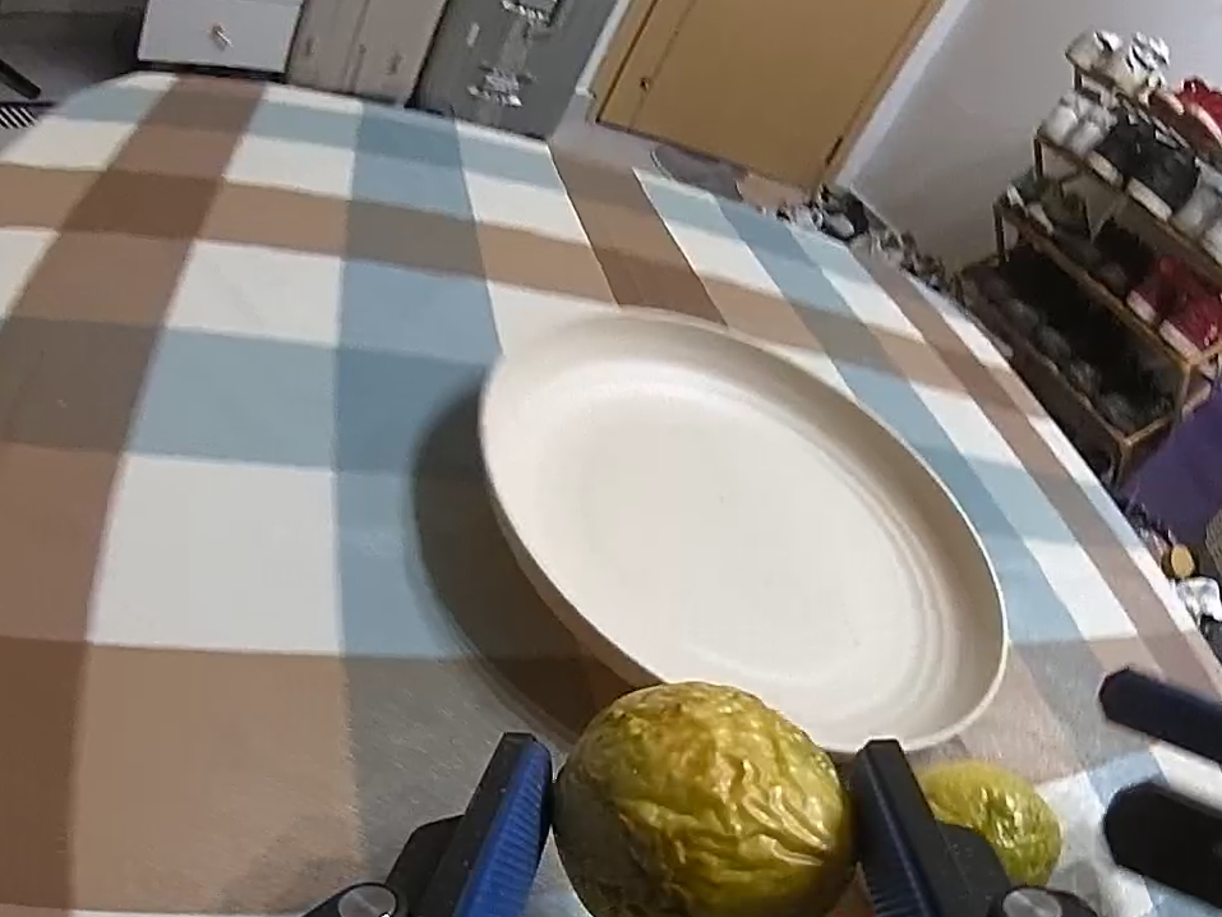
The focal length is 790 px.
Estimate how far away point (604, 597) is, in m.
0.260
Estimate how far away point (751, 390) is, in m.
0.376
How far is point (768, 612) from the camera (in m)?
0.294
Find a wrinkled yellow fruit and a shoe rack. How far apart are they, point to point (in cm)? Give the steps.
Wrinkled yellow fruit: at (702, 823), depth ≈ 10.6 cm
Shoe rack: at (1153, 262), depth ≈ 167.7 cm
Gap in the image plane ≈ 139.7 cm
Depth gap = 167.7 − 10.6 = 157.1 cm
Distance = √(gap in the image plane² + depth gap²) = √(139.7² + 157.1²) = 210.2 cm
